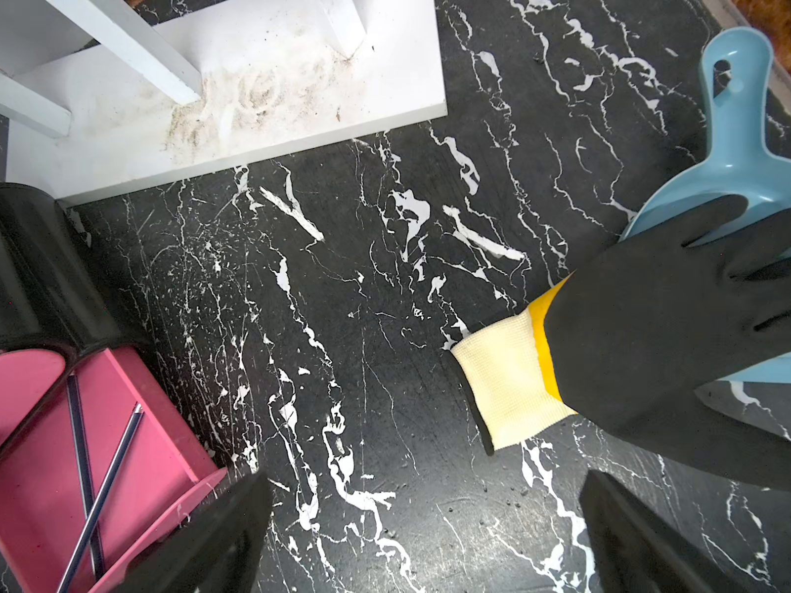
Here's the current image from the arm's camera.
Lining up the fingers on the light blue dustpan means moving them 21.7 cm to the right and 5.6 cm up.
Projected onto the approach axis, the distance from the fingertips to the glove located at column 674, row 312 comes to 11.8 cm.
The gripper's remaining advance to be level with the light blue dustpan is 15.4 cm.
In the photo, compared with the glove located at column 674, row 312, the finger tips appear lower.
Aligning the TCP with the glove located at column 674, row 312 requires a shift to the right.
